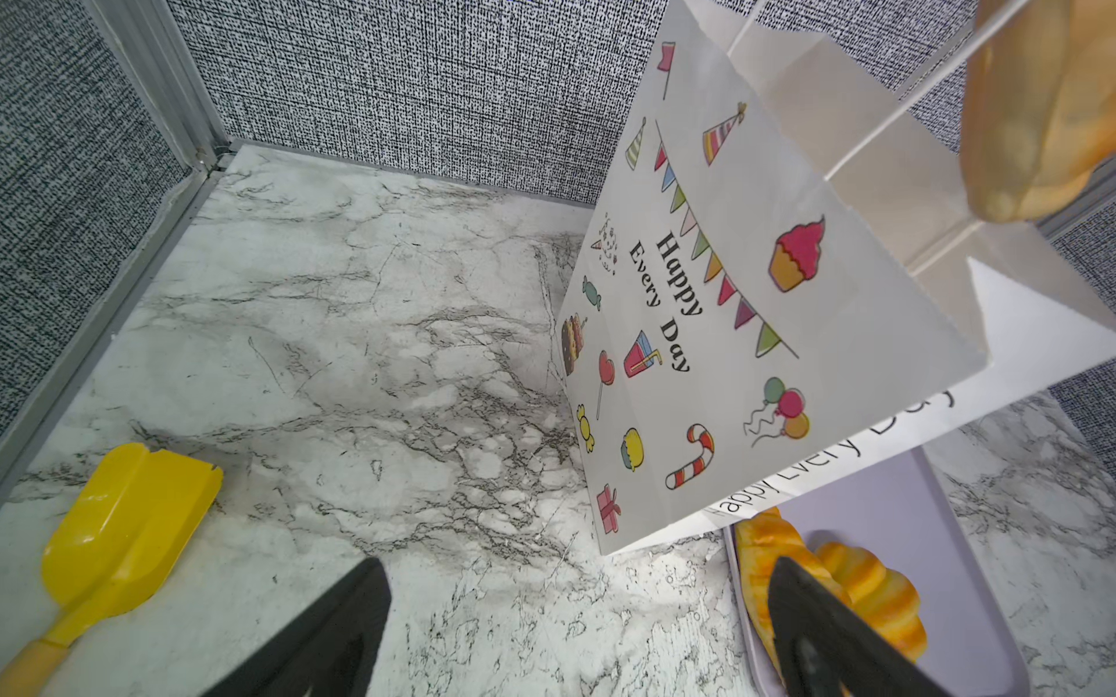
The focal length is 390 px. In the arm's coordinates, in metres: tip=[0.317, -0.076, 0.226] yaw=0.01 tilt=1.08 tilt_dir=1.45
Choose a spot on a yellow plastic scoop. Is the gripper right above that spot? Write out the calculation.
Yellow plastic scoop: pixel (145, 499)
Spot straight below the gripper: (493, 622)
Gap right in the picture ≈ -0.226 m
Gap up in the picture ≈ 0.061 m
Picture right, in the arm's axes = (cos(yaw), sin(yaw)) = (cos(0.01), sin(0.01)) = (1.000, 0.010)
Picture up, in the arm's axes = (-sin(yaw), cos(yaw)) = (-0.010, 1.000)
Move = gap right · picture right + gap up · picture up = -0.226 · (1.000, 0.010) + 0.061 · (-0.010, 1.000) = (-0.227, 0.059) m
New position = tip + move = (0.317, -0.076) + (-0.227, 0.059) = (0.090, -0.017) m
Length of the move = √((-0.227)² + 0.059²) = 0.235 m
Lined up (within 0.02 m)? 0.235 ≥ 0.02, so no
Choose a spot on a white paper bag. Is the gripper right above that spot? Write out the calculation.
White paper bag: pixel (750, 337)
Spot straight below the gripper: (493, 622)
Gap right in the picture ≈ 0.073 m
Gap up in the picture ≈ 0.081 m
Picture right, in the arm's axes = (cos(yaw), sin(yaw)) = (cos(0.01), sin(0.01)) = (1.000, 0.010)
Picture up, in the arm's axes = (-sin(yaw), cos(yaw)) = (-0.010, 1.000)
Move = gap right · picture right + gap up · picture up = 0.073 · (1.000, 0.010) + 0.081 · (-0.010, 1.000) = (0.072, 0.082) m
New position = tip + move = (0.317, -0.076) + (0.072, 0.082) = (0.389, 0.006) m
Length of the move = √(0.072² + 0.082²) = 0.109 m
Lined up (within 0.02 m)? 0.109 ≥ 0.02, so no
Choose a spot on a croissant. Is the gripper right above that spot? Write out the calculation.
Croissant: pixel (881, 591)
Spot straight below the gripper: (493, 622)
Gap right in the picture ≈ 0.296 m
Gap up in the picture ≈ 0.017 m
Picture right, in the arm's axes = (cos(yaw), sin(yaw)) = (cos(0.01), sin(0.01)) = (1.000, 0.010)
Picture up, in the arm's axes = (-sin(yaw), cos(yaw)) = (-0.010, 1.000)
Move = gap right · picture right + gap up · picture up = 0.296 · (1.000, 0.010) + 0.017 · (-0.010, 1.000) = (0.296, 0.020) m
New position = tip + move = (0.317, -0.076) + (0.296, 0.020) = (0.613, -0.056) m
Length of the move = √(0.296² + 0.020²) = 0.297 m
Lined up (within 0.02 m)? 0.297 ≥ 0.02, so no
